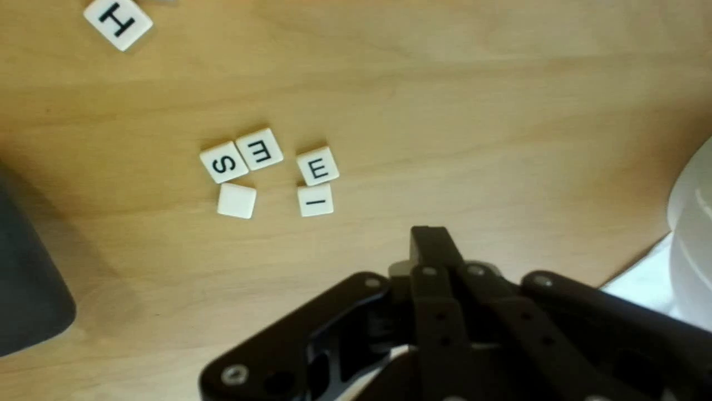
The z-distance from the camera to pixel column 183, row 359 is 301 mm.
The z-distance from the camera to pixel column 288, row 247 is 254 mm.
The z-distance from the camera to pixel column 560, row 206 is 265 mm.
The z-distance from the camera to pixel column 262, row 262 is 257 mm.
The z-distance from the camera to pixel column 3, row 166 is 199 mm.
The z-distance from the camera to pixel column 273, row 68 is 190 mm.
